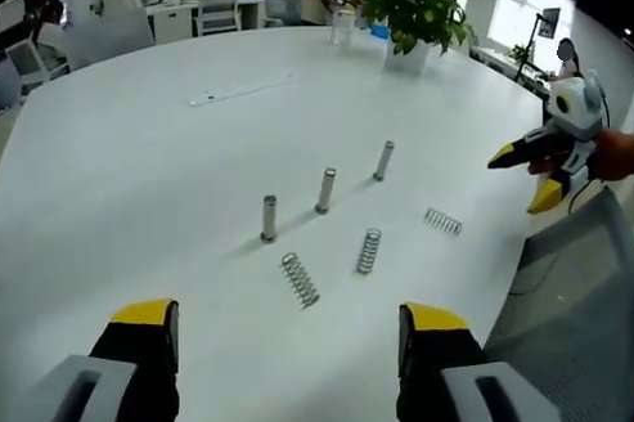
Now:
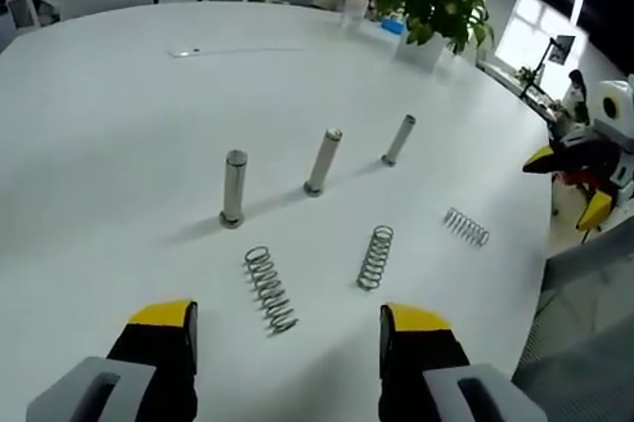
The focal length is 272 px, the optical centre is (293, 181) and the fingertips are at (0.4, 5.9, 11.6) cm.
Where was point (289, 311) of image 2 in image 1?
[314, 290]
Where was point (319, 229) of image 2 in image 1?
[329, 237]
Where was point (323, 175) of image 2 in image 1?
[327, 199]
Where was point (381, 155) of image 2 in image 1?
[372, 173]
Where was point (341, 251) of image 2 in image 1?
[344, 250]
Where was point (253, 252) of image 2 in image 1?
[287, 257]
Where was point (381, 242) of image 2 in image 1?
[372, 241]
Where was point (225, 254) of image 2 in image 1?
[267, 263]
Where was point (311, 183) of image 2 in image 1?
[320, 205]
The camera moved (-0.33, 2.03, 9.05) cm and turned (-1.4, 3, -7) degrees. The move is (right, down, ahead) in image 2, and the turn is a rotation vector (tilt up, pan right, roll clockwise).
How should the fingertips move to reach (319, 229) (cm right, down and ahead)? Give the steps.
In image 1: (329, 237)
Lens distortion: small
Without the rotation = (329, 237) rotated by (1.4, -3, 7) degrees = (308, 233)
Parallax in x = 308 - 319 = -11 px
Pixels from centre = 308 - 293 = 15 px
Depth = (focal length × move right - pixels from centre × move ahead) / parallax = (272 × (-0.33) - 15 × 9.05) / (-11) = (-89.76 - 135.75) / (-11) = -225.51 / (-11) = 20.5 cm
Right of the camera = (x - centre x) × depth / focal length = (319 - 293) × 20.5 / 272 = 2.0 cm
Down from the camera = (y - centre y) × depth / focal length = (229 - 181) × 20.5 / 272 = 3.6 cm
Offset = (right, down, depth) - fingertips = (2.0, 3.6, 20.5) - (0.4, 5.9, 11.6) = (1.6, -2.3, 8.9) cm
Between the fingers? no
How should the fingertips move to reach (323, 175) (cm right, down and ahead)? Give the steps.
In image 1: (327, 199)
Lens distortion: small
Without the rotation = (327, 199) rotated by (1.4, -3, 7) degrees = (311, 195)
Parallax in y = 195 - 175 = 20 px
Pixels from centre = 195 - 181 = 14 px
Depth = (focal length × move down - pixels from centre × move ahead) / parallax = (272 × 2.03 - 14 × 9.05) / 20 = (552.16 - 126.7) / 20 = 425.46 / 20 = 21.3 cm
Right of the camera = (x - centre x) × depth / focal length = (323 - 293) × 21.3 / 272 = 2.3 cm
Down from the camera = (y - centre y) × depth / focal length = (175 - 181) × 21.3 / 272 = -0.5 cm
Offset = (right, down, depth) - fingertips = (2.3, -0.5, 21.3) - (0.4, 5.9, 11.6) = (1.9, -6.4, 9.7) cm
Between the fingers? no
